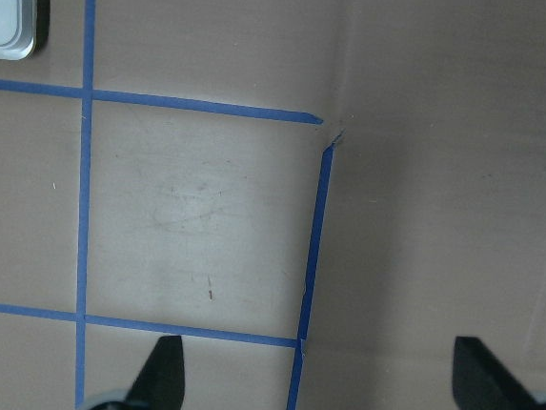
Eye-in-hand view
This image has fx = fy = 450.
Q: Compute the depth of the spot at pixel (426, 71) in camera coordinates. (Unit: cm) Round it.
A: 41
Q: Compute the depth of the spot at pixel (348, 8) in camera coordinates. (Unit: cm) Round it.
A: 40
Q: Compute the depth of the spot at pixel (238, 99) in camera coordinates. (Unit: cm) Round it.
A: 42
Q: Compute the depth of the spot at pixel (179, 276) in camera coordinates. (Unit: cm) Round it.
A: 47
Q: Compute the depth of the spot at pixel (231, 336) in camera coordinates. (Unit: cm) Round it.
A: 48
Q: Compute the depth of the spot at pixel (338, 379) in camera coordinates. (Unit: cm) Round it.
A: 49
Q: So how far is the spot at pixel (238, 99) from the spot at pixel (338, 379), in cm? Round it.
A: 32
